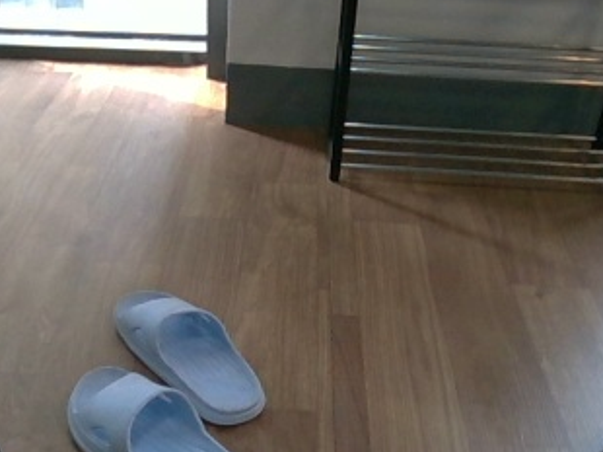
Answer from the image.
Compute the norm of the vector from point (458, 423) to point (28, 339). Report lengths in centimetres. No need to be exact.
51 centimetres

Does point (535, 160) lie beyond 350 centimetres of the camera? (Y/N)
N

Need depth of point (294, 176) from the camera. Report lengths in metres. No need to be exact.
1.35 metres

